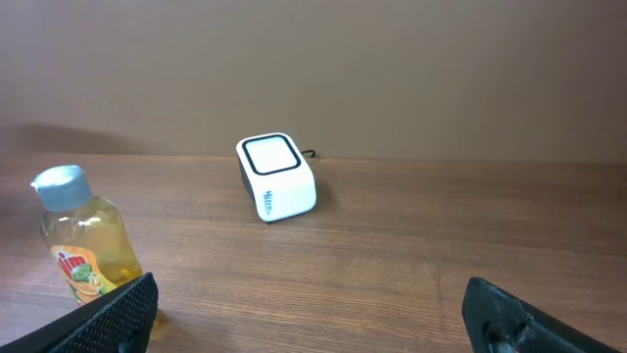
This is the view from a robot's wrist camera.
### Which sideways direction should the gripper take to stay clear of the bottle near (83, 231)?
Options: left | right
right

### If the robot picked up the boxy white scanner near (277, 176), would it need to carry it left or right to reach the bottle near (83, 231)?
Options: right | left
left

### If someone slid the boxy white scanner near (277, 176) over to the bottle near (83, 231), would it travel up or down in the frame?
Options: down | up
down

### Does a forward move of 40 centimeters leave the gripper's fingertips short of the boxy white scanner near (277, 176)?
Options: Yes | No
No

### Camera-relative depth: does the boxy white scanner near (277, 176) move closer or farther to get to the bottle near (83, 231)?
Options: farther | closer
closer

